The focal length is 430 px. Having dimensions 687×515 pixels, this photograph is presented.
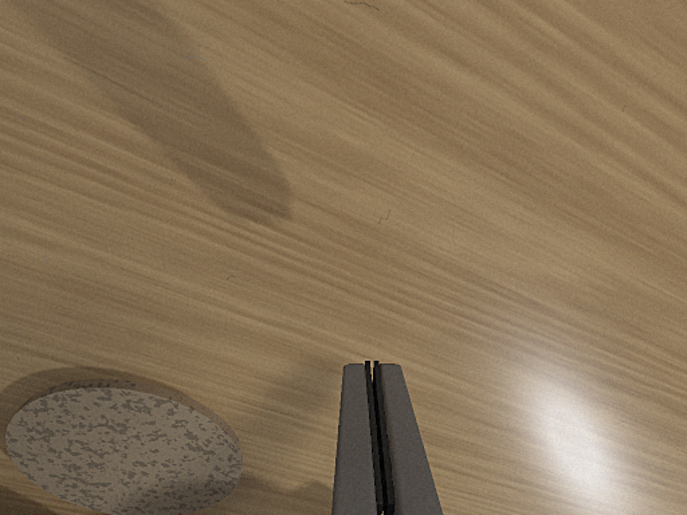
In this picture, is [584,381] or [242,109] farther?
[584,381]

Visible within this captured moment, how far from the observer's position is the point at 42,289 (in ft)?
0.451

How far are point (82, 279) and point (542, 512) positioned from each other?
0.798 feet

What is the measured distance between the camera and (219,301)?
0.142m

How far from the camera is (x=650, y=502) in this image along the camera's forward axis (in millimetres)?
224

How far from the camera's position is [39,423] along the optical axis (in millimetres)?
168

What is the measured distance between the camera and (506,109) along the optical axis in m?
0.111

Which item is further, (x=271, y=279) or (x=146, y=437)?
(x=146, y=437)

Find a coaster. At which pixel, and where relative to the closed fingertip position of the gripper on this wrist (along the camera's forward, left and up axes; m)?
(125, 448), offset (0.050, 0.098, -0.044)

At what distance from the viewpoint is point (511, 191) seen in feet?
0.405

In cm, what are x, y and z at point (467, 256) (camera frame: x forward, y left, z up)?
(13.5, -3.9, 0.0)

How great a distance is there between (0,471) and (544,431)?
0.239 metres

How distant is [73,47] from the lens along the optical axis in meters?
0.100

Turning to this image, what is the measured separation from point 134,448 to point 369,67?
0.172 metres

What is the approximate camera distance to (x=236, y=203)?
0.403 feet

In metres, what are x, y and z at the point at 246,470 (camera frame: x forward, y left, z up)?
(0.197, 0.044, -0.097)

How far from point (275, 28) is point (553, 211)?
9.1 cm

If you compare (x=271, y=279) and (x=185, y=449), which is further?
(x=185, y=449)
